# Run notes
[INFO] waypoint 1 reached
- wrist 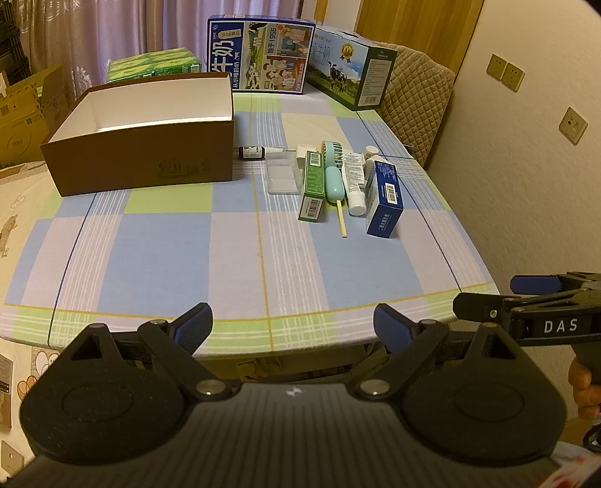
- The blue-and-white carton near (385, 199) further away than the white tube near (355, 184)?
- no
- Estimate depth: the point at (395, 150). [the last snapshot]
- Approximately 63.1 centimetres.
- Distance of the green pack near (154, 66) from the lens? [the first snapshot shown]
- Roughly 59.3 centimetres.
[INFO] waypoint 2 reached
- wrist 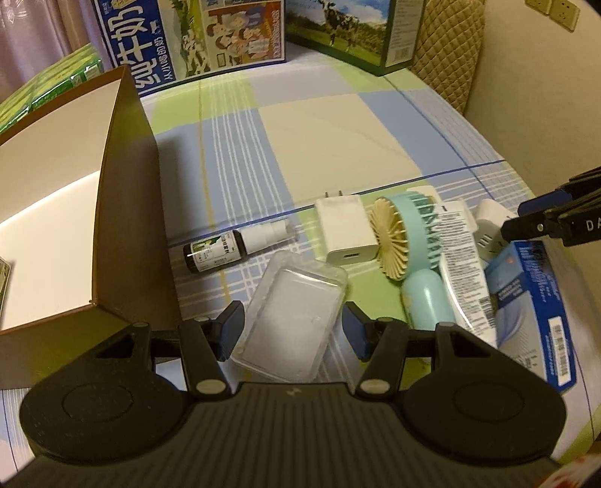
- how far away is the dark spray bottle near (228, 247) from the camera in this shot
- The dark spray bottle near (228, 247) sits about 21.1 centimetres away.
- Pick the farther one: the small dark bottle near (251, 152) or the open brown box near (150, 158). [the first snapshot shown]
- The small dark bottle lies farther out.
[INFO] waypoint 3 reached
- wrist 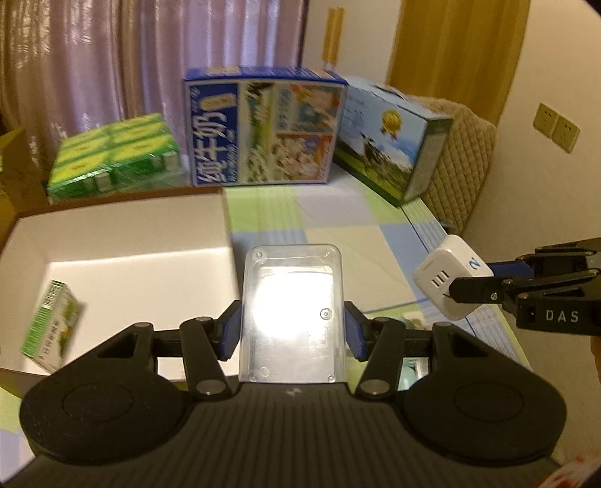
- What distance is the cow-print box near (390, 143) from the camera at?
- Depth: 51.0 centimetres.
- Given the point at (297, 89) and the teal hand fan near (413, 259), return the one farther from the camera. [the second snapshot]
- The point at (297, 89) is farther.
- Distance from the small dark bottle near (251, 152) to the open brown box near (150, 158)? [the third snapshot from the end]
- I'd say 19.1 centimetres.
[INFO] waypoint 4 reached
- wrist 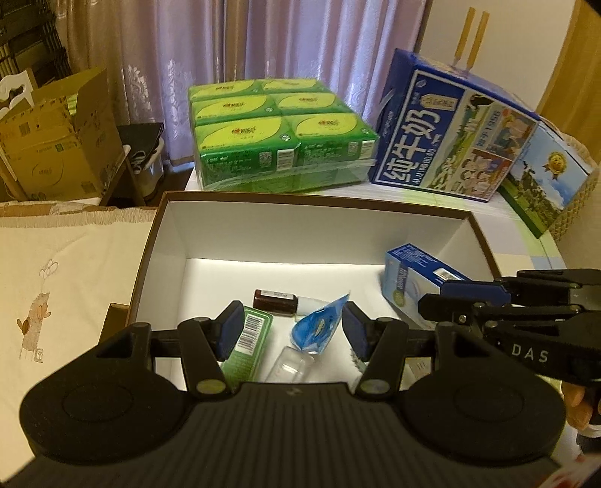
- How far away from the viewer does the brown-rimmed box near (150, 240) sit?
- Maybe 22.3 centimetres.
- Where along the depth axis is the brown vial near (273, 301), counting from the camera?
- Close to 29.9 centimetres.
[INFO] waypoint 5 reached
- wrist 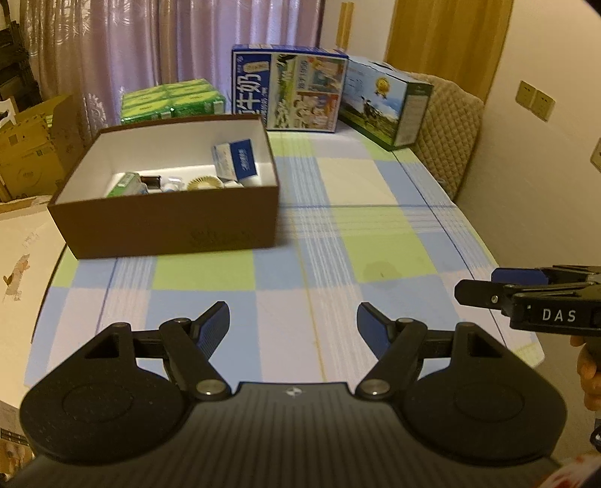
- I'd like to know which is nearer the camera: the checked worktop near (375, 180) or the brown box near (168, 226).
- Should be the brown box.
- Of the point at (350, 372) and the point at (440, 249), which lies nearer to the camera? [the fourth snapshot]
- The point at (350, 372) is in front.
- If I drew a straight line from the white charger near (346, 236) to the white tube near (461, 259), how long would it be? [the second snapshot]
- Looks like 9.4 centimetres.
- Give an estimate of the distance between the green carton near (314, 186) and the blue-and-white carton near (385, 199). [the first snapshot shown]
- Looks like 10.7 centimetres.
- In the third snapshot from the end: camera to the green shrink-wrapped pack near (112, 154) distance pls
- It's about 43.3 centimetres away.
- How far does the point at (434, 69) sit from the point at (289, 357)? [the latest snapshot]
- The distance is about 98.0 centimetres.
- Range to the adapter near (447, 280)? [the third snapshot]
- I'd say 18.5 centimetres.
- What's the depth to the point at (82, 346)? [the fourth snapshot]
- Close to 47.7 centimetres.
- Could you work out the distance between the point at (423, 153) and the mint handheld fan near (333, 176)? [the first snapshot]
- I get 82.9 centimetres.
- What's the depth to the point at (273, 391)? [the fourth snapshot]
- Roughly 5.9 centimetres.
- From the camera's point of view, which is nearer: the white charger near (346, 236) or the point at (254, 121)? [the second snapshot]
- Pretty sure it's the white charger near (346, 236).
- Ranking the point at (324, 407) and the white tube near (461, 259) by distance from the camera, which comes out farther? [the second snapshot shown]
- I'd go with the white tube near (461, 259).
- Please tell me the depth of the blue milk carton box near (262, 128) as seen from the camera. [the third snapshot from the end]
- Roughly 47.4 centimetres.
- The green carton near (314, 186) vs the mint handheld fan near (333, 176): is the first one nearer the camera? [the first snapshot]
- yes
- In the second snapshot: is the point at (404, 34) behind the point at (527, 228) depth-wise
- yes
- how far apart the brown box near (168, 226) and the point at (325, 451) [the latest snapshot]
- My estimate is 36.9 centimetres.
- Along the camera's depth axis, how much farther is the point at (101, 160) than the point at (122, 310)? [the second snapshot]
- Roughly 17.1 centimetres.
